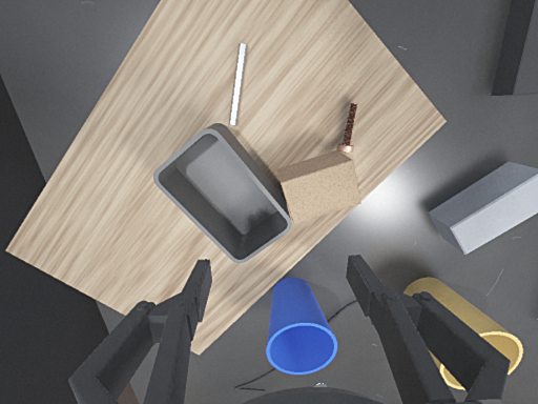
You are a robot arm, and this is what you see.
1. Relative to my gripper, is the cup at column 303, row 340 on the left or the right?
Right
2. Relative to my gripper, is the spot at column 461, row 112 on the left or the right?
Right
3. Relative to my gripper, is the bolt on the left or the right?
Right
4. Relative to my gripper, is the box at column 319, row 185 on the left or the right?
Right
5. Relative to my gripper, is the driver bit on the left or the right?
Left
